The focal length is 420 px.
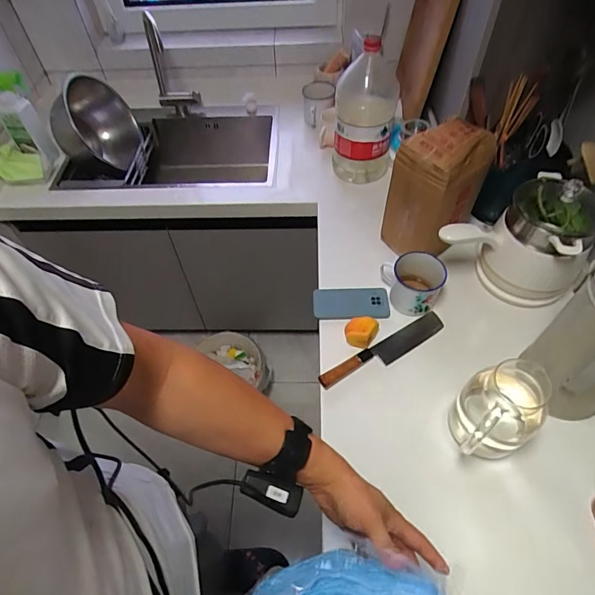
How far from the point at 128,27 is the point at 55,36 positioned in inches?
9.49

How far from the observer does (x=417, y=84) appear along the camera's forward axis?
4.063 feet

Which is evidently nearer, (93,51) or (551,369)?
(551,369)

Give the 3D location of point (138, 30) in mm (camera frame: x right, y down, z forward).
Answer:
(-494, -826, 1306)

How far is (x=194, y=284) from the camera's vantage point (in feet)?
4.681

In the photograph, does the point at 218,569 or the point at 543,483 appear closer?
the point at 543,483

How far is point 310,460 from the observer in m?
0.502

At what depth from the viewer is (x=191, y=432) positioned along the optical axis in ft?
1.538

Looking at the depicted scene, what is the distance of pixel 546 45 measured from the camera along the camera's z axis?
88.6 cm

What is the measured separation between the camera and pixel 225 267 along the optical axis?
1.377 m

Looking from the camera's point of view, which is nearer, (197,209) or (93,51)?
(197,209)

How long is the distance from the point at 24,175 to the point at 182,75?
1.975 ft

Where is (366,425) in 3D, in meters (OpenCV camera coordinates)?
(0.133, 0.248, 0.805)

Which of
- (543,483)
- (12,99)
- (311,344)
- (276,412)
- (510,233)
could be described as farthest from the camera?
(311,344)

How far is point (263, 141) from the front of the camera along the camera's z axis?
1444 mm

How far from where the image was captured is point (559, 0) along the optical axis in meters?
0.857

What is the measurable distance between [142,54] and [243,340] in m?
0.976

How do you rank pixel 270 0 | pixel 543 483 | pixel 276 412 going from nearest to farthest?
pixel 276 412, pixel 543 483, pixel 270 0

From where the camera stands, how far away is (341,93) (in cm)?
116.1

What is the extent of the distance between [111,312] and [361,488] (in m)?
0.340

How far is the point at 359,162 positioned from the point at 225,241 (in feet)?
1.515

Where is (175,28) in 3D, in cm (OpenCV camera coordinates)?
(-36.2, -80.0, 125.6)

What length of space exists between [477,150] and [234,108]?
0.865m
